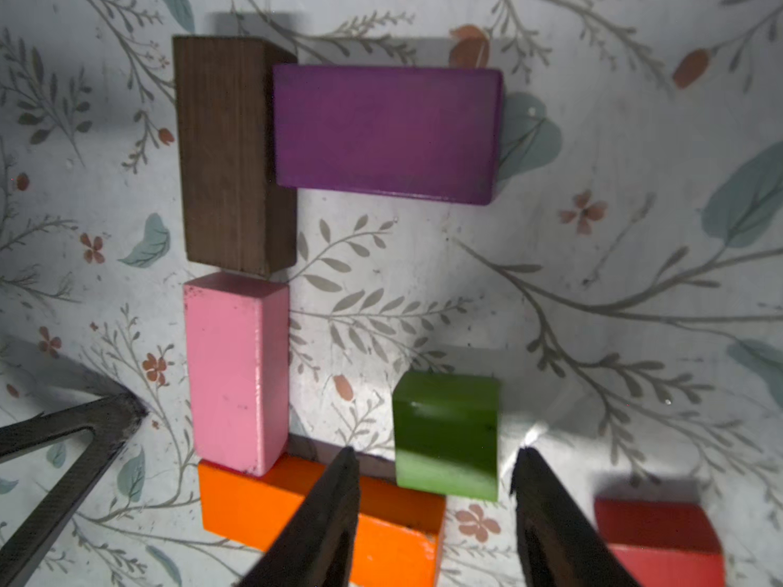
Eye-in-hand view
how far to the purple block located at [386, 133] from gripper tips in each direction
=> left: 14 millimeters, up: 76 millimeters, forward: 29 millimeters
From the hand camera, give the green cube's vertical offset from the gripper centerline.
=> up: 5 millimeters
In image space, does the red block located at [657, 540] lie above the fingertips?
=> no
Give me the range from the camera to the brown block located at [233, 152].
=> 98 millimeters
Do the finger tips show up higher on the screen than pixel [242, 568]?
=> yes
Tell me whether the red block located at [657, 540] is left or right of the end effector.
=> right
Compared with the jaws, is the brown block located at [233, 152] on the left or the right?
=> left
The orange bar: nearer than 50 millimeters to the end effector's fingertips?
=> no
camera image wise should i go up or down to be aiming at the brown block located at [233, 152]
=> up
